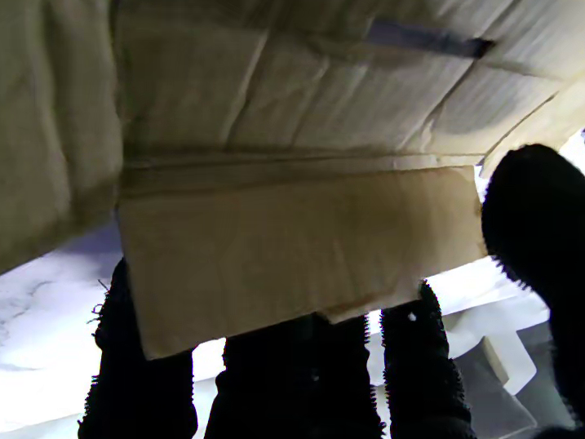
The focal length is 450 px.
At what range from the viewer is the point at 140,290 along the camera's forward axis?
0.284ft

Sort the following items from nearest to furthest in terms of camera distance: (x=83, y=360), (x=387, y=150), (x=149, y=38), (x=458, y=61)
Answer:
(x=149, y=38) < (x=458, y=61) < (x=387, y=150) < (x=83, y=360)

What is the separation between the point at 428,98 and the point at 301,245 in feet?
0.14

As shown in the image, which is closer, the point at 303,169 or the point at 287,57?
the point at 287,57

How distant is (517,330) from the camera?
0.89 metres

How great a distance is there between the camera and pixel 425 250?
4.65 inches

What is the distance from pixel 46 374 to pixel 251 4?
0.19 metres

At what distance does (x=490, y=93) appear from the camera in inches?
3.92

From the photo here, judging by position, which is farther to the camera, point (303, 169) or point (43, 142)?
point (303, 169)

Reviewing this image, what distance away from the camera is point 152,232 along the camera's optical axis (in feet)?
0.29

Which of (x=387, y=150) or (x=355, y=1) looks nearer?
(x=355, y=1)

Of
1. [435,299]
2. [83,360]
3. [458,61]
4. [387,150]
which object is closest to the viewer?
[458,61]

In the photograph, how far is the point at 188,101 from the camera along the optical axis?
0.08 metres

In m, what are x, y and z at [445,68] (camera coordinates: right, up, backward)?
(0.031, 0.030, -0.088)

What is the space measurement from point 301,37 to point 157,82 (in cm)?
2.4

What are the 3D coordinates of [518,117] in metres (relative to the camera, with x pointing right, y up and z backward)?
(0.059, 0.027, -0.112)

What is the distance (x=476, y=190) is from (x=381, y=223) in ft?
0.12

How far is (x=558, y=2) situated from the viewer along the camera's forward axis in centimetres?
7.8

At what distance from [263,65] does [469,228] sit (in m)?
0.08

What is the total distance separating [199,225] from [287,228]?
1.9 cm

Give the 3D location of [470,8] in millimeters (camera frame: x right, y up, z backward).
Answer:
(31, 37, -75)

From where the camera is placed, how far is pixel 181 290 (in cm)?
9.0

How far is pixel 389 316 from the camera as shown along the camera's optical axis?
14.5 centimetres
